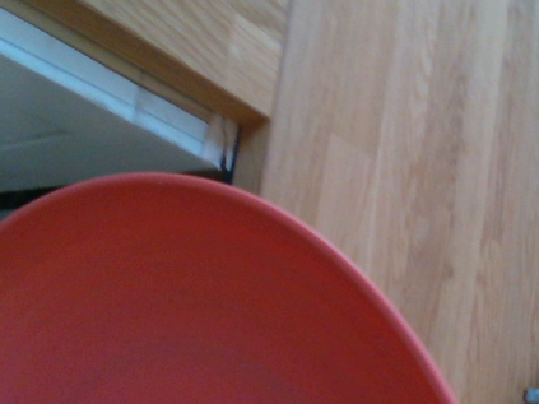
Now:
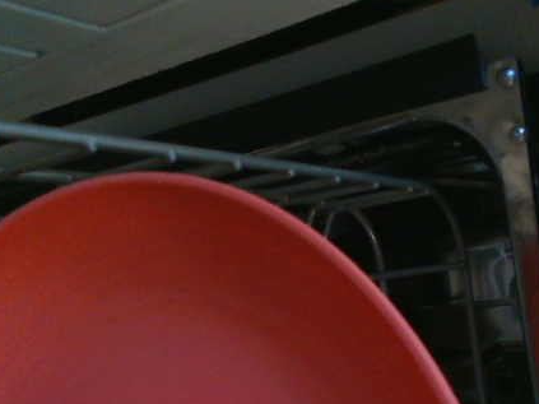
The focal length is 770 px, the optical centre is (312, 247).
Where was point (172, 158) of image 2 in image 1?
out of view
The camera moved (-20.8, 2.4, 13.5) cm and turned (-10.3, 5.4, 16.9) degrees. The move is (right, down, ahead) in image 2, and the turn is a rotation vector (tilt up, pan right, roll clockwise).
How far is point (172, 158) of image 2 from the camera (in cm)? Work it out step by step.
Same point in image 1: out of view, so can't triangulate
Estimated depth ≈ 25.9 cm
